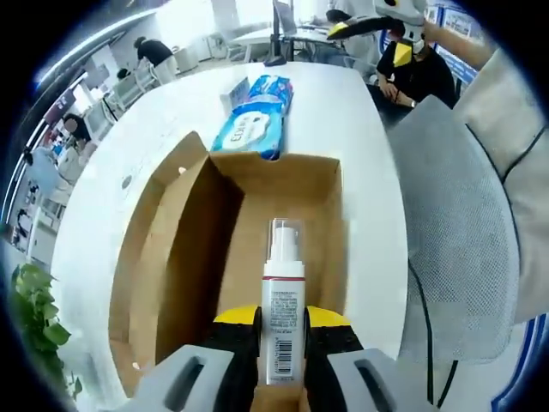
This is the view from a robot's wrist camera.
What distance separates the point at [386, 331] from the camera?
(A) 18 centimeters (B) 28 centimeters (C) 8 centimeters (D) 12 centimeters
(A) 18 centimeters
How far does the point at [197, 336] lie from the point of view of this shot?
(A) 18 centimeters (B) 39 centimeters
(A) 18 centimeters
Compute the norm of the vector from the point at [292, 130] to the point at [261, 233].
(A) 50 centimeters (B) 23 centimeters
(B) 23 centimeters
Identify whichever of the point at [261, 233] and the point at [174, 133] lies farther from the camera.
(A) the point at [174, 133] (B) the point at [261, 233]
(A) the point at [174, 133]
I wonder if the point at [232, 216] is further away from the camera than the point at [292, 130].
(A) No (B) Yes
(A) No
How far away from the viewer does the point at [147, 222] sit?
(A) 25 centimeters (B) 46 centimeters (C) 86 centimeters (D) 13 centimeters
(A) 25 centimeters
